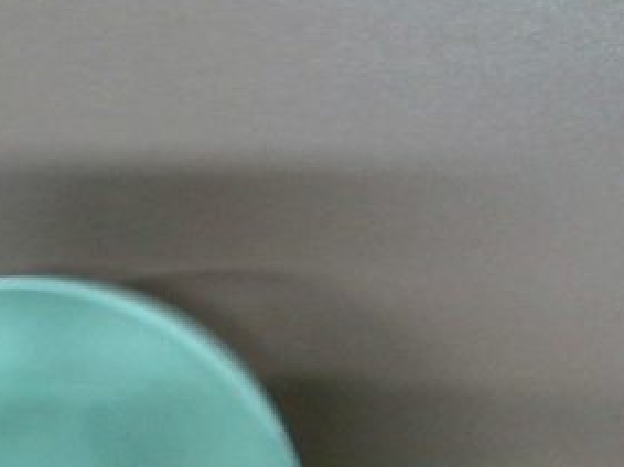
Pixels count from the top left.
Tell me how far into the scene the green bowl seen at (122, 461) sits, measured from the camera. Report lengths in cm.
24.9 cm
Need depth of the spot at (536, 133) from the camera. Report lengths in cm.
23.2 cm
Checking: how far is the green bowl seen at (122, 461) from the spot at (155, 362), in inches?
1.4 in
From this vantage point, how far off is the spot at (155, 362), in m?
0.235 m
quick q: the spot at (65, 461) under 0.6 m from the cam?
yep
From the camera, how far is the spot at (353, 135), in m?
0.235 m
